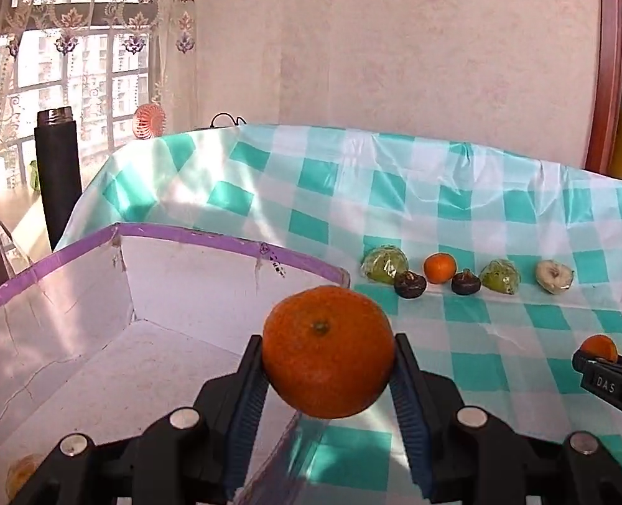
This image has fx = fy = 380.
Looking through the camera, pixel x=530, y=247 is about 0.530 metres away.
Of the black flask at x=57, y=166 and pixel x=557, y=197, the camera is closer to the black flask at x=57, y=166.
Between pixel x=394, y=413 and pixel x=278, y=477, the one that comes first in depth is pixel x=278, y=477.
Of the two, pixel x=620, y=89 and pixel x=378, y=95, the farther is pixel x=378, y=95.
Looking through the camera, pixel x=328, y=88 is about 1.120 metres away.
Taking depth into account, the black flask at x=57, y=166 and pixel x=378, y=95 are 0.883 metres apart.
